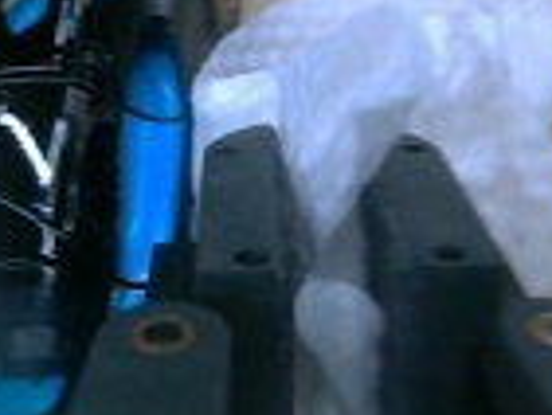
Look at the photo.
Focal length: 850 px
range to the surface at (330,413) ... 3.3 in
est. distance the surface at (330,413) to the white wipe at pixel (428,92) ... 1.5 in
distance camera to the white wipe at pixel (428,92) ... 3.9 in
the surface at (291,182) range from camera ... 3.6 in
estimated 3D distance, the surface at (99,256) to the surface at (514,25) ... 2.3 in
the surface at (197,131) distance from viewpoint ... 4.0 in
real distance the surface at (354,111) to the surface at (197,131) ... 0.7 in
